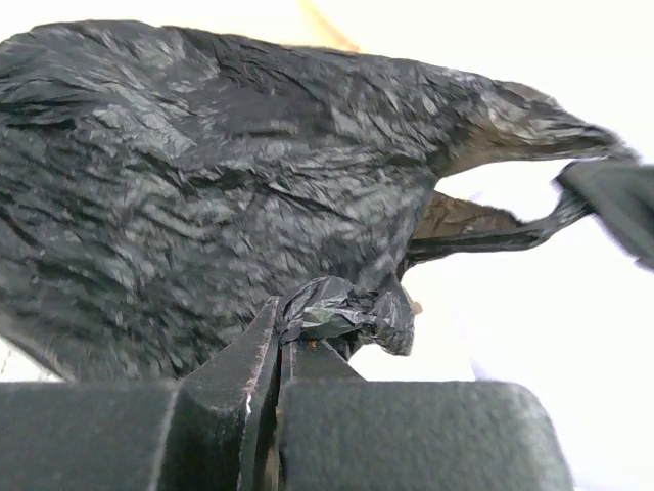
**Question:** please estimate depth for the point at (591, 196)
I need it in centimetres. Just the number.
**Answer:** 28.5

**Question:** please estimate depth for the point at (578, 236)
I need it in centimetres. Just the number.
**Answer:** 72.6

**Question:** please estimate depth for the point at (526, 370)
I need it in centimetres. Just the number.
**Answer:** 78.5

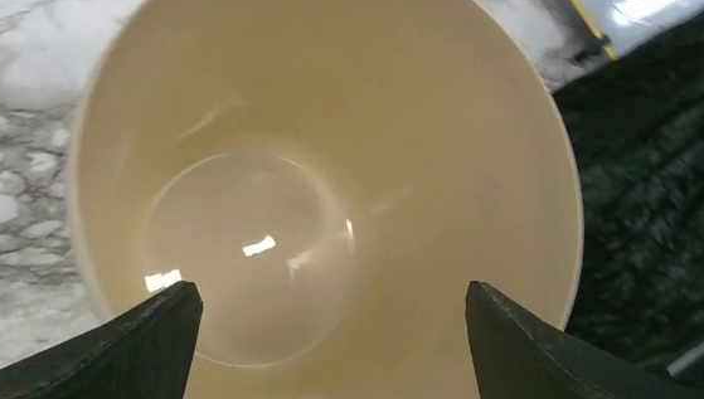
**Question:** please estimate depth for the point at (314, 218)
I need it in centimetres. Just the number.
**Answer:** 41.2

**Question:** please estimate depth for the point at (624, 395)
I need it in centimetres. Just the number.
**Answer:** 7.0

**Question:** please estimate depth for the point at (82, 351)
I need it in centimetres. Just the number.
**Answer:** 9.3

